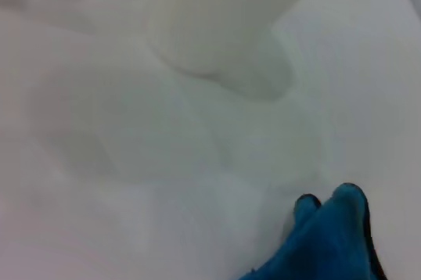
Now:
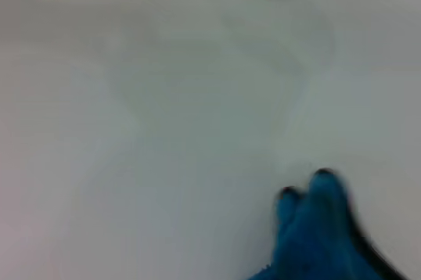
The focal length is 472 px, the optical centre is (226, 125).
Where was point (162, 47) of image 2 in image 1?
[106, 170]
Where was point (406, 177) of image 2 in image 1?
out of view
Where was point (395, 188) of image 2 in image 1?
out of view
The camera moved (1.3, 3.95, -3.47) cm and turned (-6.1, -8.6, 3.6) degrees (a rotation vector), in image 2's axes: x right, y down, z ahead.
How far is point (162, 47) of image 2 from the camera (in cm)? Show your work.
Same point in image 1: (106, 170)
Lens distortion: small
Corrected for the turn = (106, 170) rotated by (6.1, 8.6, -3.6) degrees = (181, 124)
Parallax in y = 124 - 47 = 77 px
Pixels from centre = 124 - 125 = -1 px
Depth = (focal length · move down - pixels from centre · move ahead) / parallax = (472 · 3.95 - (-1) · (-3.47)) / 77 = (1864.4 - 3.47) / 77 = 1860.93 / 77 = 24.2 cm
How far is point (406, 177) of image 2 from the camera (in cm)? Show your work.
Same point in image 1: out of view, so can't triangulate
Depth ≈ 25.0 cm
